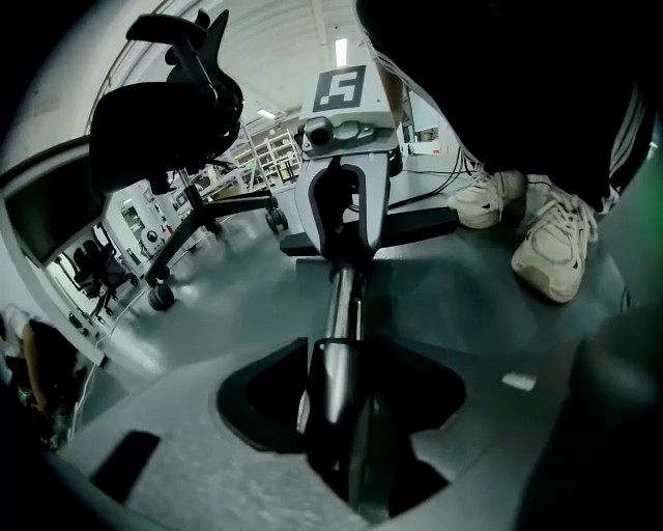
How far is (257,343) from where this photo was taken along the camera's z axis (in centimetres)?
16.9

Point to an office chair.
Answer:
[167, 105]

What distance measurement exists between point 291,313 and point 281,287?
59 mm

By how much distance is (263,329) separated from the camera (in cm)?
18.5

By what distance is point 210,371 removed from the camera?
145mm

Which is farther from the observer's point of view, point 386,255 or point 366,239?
point 386,255

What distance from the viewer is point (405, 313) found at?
0.510 feet

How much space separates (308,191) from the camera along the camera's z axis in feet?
0.59

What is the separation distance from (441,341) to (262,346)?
19.3 cm

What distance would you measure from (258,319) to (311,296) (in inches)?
3.27

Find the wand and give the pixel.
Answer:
(339, 302)

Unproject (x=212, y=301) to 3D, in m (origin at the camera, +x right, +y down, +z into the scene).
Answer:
(-0.242, 0.076, 0.260)

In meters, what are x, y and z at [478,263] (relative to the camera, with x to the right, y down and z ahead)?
(0.196, 0.001, 0.169)

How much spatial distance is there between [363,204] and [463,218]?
0.20m

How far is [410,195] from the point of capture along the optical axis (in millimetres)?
445

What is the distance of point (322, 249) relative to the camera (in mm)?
172

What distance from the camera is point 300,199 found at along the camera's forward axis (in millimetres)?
184

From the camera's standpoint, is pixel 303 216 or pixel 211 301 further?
pixel 211 301
